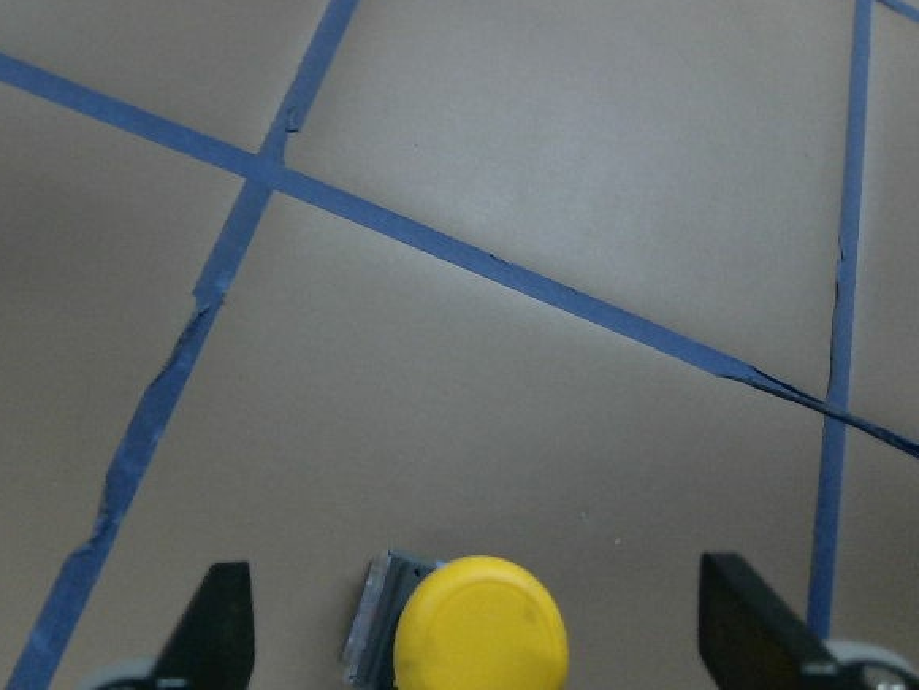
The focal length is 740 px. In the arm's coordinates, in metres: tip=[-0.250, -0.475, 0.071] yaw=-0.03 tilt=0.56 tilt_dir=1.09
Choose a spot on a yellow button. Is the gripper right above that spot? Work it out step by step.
Yellow button: pixel (480, 627)
Spot straight below the gripper: (469, 574)
Offset right in the image ≈ 0.001 m
Offset up in the image ≈ -0.011 m
Image right, in the arm's axes = (cos(yaw), sin(yaw)) = (cos(-0.03), sin(-0.03)) = (1.000, -0.030)
Image up, in the arm's axes = (-sin(yaw), cos(yaw)) = (0.030, 1.000)
Move = offset right * image right + offset up * image up = 0.001 * (1.000, -0.030) + (-0.011) * (0.030, 1.000) = (0.001, -0.011) m
Goal = tip + move = (-0.250, -0.475) + (0.001, -0.011) = (-0.249, -0.486) m
Length of the move = sqrt(0.001^2 + (-0.011)^2) = 0.011 m
Lined up (within 0.02 m)? 0.011 < 0.02, so yes
